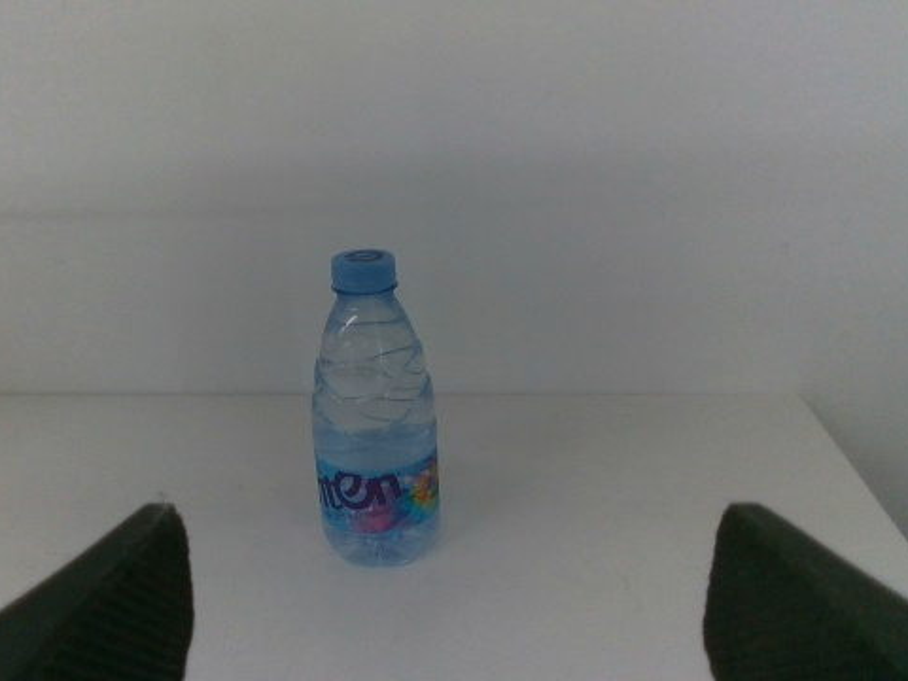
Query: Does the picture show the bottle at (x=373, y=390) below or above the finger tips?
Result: above
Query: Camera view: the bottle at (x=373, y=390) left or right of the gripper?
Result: left
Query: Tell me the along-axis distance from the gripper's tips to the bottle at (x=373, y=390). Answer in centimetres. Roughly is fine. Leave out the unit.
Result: 29
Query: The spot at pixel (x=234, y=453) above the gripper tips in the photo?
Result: yes
